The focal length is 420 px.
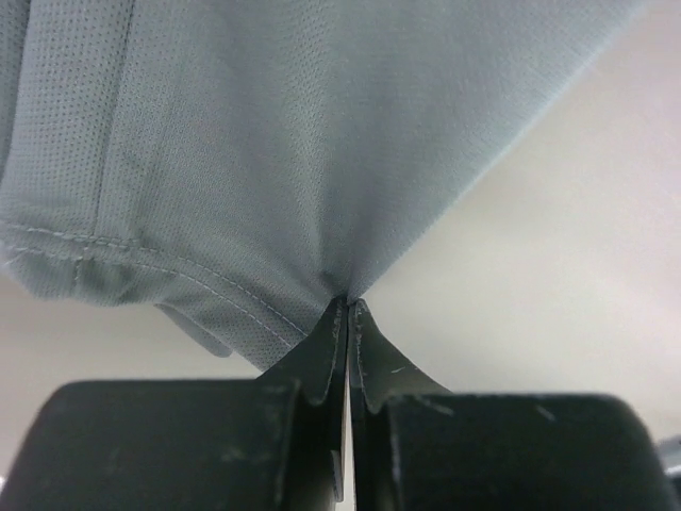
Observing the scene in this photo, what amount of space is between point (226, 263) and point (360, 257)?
4.7 cm

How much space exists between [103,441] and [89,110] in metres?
0.107

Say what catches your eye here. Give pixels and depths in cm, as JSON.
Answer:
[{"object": "grey cloth", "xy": [267, 138], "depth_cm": 11.8}]

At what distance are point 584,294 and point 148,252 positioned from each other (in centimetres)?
15.8

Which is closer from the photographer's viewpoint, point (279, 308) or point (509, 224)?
point (509, 224)

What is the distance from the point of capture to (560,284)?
5.95 inches

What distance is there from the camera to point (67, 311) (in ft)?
0.551

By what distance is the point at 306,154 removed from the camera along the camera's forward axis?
0.121 metres

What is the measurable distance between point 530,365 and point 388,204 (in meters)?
0.112

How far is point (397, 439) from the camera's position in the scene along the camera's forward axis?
0.104 feet

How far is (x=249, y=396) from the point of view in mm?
34

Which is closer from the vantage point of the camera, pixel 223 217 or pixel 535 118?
pixel 535 118

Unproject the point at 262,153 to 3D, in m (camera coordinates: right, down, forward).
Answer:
(-0.024, -0.030, 0.121)

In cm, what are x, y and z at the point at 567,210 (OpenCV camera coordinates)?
(6.9, -1.4, 12.9)

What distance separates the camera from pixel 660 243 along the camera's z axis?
0.137 metres

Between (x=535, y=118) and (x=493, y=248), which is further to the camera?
(x=493, y=248)

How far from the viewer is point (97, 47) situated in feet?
0.331

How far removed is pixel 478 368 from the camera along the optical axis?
18.7cm
